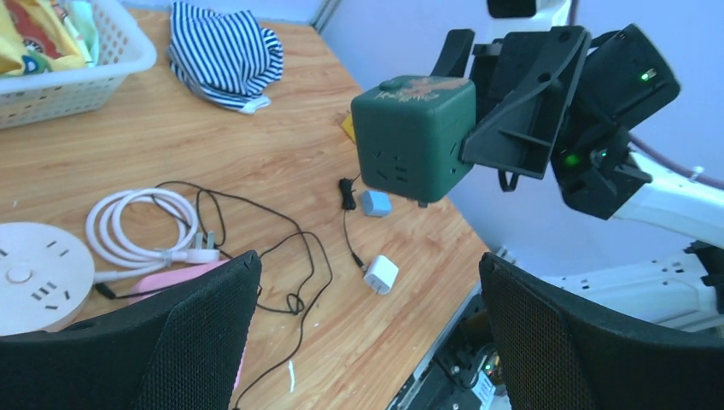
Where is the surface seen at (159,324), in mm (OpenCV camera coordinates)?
(-45, 25, 79)

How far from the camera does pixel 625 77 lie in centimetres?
28.1

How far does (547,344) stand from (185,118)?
1.827 ft

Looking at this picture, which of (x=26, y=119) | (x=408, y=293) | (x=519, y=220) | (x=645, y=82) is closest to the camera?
(x=645, y=82)

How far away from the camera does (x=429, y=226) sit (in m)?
0.74

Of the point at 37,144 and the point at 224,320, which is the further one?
the point at 37,144

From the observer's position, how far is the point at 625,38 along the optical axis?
278 millimetres

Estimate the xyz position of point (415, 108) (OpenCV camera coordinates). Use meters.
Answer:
(0.023, -0.050, 0.184)

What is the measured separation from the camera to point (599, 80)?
29.2 cm

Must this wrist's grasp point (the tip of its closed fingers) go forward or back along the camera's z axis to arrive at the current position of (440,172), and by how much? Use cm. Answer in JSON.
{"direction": "forward", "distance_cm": 5.0}

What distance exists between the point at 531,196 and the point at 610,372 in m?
0.80

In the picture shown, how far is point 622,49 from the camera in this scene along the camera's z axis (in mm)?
279

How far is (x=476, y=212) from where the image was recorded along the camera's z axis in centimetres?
88.4

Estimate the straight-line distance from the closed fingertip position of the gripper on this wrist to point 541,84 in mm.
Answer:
165

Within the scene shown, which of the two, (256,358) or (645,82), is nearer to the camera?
(645,82)

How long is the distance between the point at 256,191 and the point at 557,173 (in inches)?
15.17

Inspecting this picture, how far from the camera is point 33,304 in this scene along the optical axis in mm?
296

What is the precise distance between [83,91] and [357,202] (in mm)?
402

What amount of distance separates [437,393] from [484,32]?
67.7 centimetres

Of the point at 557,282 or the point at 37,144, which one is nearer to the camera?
the point at 37,144

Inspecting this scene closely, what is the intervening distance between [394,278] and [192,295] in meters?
0.48

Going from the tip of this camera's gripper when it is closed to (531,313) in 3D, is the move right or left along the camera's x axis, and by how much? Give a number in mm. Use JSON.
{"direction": "right", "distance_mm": 44}

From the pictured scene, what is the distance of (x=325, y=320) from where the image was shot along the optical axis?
48.2 cm

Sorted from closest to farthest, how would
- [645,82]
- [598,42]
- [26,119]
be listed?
[645,82], [598,42], [26,119]

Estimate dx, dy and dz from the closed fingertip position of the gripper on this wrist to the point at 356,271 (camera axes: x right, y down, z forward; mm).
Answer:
(-18, 76, 412)

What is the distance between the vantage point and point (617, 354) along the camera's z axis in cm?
6.3

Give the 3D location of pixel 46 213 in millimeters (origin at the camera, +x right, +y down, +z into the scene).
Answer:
(-318, 4, 360)
